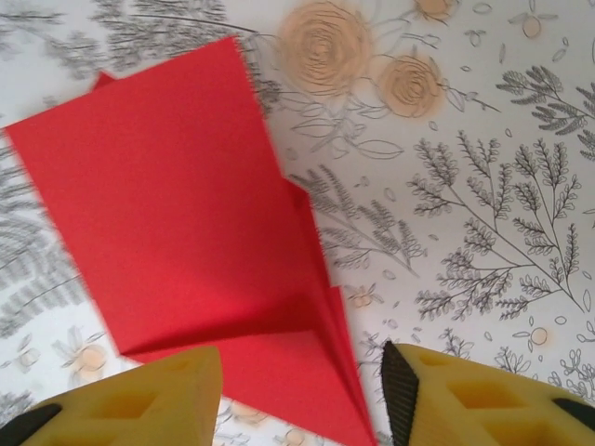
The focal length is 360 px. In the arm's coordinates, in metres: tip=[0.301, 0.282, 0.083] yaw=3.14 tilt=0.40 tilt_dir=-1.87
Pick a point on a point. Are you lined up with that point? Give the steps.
Point: at (358, 422)
Going straight down, the gripper lands at: (286, 304)
Gap right in the image ≈ 0.033 m
Gap up in the image ≈ -0.061 m
Image right, in the arm's axes = (cos(yaw), sin(yaw)) = (cos(3.14), sin(3.14)) = (-1.000, 0.002)
Image up, in the arm's axes = (-sin(yaw), cos(yaw)) = (-0.002, -1.000)
Move = gap right × image right + gap up × image up = 0.033 × (-1.000, 0.002) + (-0.061) × (-0.002, -1.000) = (-0.033, 0.061) m
Goal = tip + move = (0.301, 0.282) + (-0.033, 0.061) = (0.268, 0.343) m
Length of the move = √((-0.033)² + 0.061²) = 0.069 m
Lined up (within 0.02 m)? 0.069 ≥ 0.02, so no
